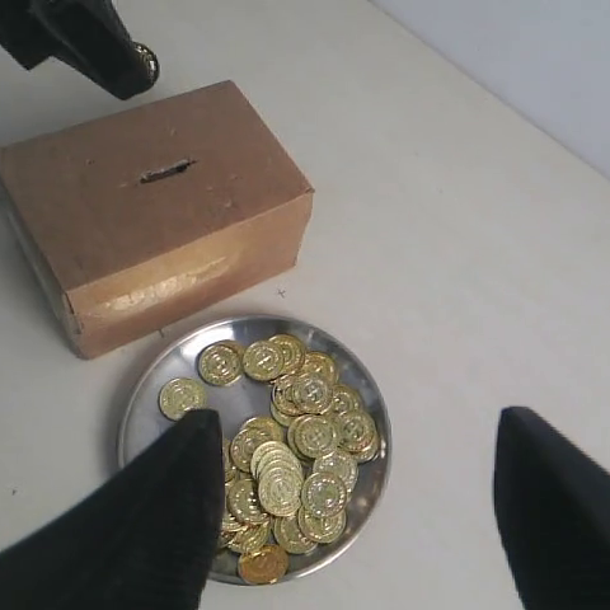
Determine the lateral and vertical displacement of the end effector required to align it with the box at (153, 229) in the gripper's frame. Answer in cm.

14 centimetres left / 5 centimetres down

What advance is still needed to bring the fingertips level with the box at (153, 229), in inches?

approximately 13 inches

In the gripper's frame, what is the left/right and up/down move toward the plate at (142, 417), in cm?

16 centimetres left / 19 centimetres down

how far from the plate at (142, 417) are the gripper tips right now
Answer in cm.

approximately 39 centimetres

